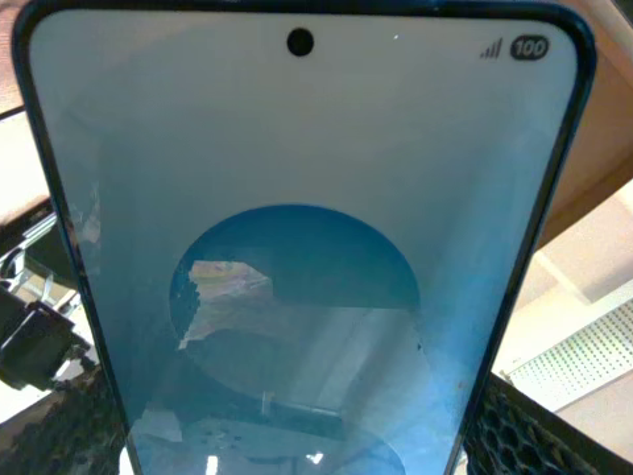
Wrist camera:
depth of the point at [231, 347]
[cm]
~7.9 cm.
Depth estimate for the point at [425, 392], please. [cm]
~8.4 cm.
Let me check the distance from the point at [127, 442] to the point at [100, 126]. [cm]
~7.0 cm.
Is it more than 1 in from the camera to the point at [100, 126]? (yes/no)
Yes.
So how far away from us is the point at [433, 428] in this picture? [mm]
~89 mm.
